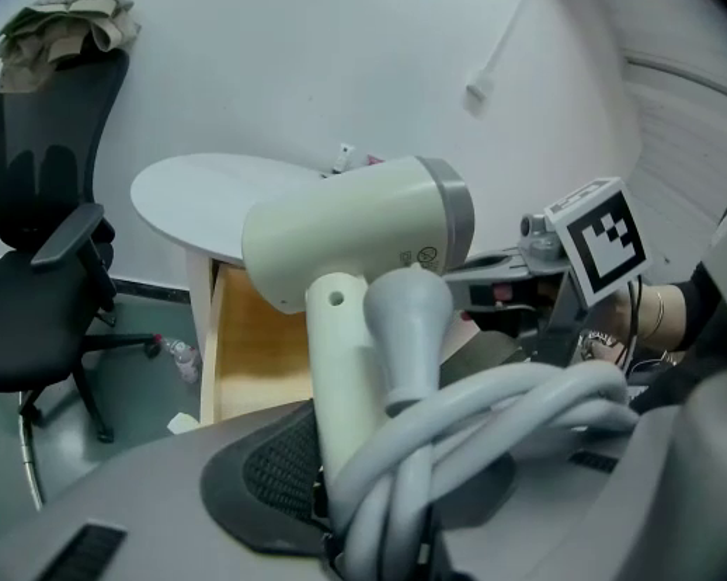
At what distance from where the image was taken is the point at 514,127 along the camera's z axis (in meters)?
0.692

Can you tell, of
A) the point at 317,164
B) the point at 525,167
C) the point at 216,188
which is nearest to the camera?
the point at 216,188

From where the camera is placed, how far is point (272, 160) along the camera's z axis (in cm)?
55.2

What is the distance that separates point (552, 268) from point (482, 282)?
0.054 metres

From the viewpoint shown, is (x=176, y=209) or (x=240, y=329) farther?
(x=240, y=329)

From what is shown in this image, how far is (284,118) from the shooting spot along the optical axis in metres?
0.530

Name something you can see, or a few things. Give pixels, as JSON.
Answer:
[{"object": "looped cord", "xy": [493, 406]}]

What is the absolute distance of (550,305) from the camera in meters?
0.142

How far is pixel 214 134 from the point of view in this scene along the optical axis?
486 mm

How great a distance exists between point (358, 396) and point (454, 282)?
0.412ft

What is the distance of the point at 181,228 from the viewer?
0.558 ft

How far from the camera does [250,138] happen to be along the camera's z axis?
53.5cm

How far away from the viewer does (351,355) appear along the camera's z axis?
0.095 metres

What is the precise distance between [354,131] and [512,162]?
764 mm

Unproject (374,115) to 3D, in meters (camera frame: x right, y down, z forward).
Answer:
(0.039, -0.581, 0.594)

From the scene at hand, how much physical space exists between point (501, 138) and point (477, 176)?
206 millimetres

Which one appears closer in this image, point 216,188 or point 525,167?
point 216,188

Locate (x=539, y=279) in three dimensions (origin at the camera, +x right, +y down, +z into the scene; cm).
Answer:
(13.8, -0.9, 14.0)
